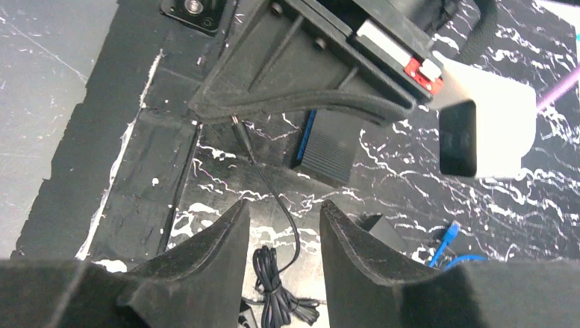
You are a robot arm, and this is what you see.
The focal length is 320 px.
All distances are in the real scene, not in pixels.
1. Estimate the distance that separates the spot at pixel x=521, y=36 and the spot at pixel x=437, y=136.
33.9 centimeters
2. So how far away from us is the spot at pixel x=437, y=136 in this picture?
49.5 centimeters
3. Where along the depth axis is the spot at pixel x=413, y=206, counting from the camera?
45.3 centimeters
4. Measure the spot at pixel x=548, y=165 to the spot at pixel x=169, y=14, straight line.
66.8 centimeters
